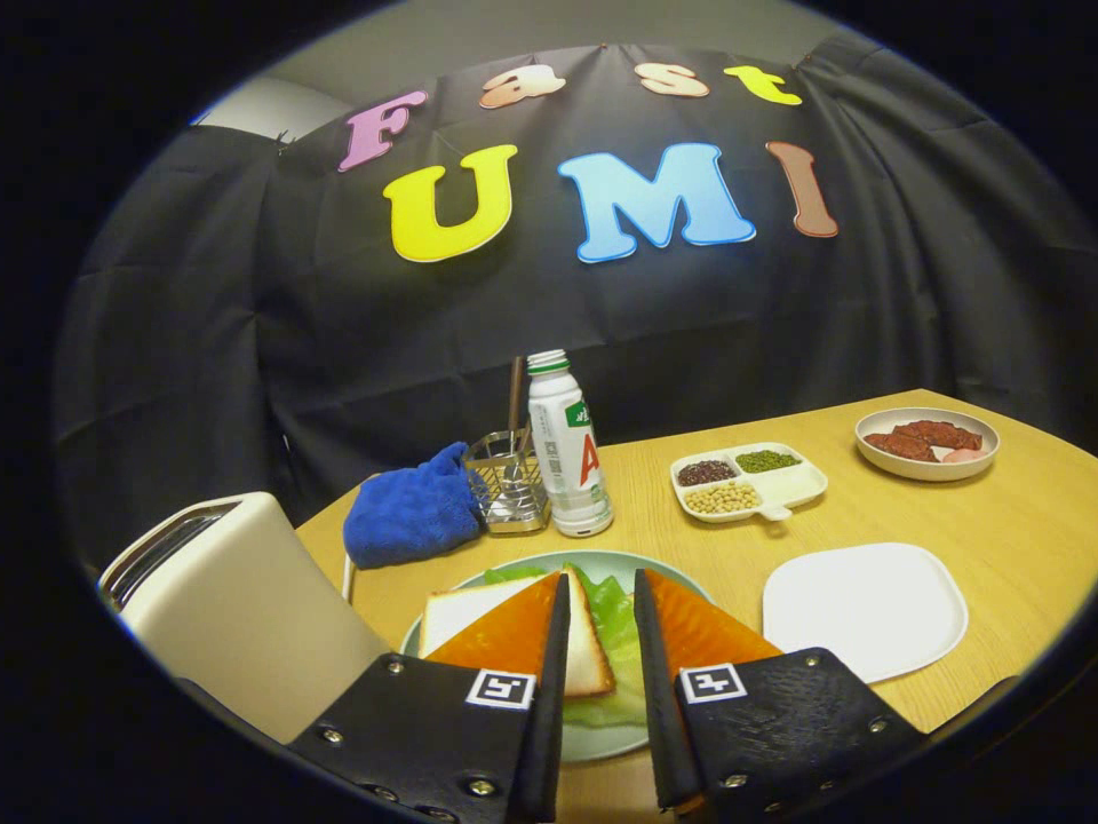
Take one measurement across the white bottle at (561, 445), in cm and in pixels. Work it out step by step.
Physical size ≈ 5.5 cm
Opposite edges: (537, 451), (593, 438)
Size in the image = √((593 - 537)² + (451 - 438)²) = 57 px
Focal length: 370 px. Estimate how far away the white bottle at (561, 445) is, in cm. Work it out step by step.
Depth = focal length · physical size / size in the image = 370 · 5.5 / 57 = 35.7 cm
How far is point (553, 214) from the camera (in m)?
0.602
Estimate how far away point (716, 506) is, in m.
0.351
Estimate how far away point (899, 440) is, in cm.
35.7
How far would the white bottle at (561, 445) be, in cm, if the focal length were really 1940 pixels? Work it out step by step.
Depth = focal length · physical size / size in the image = 1940 · 5.5 / 57 = 187.2 cm
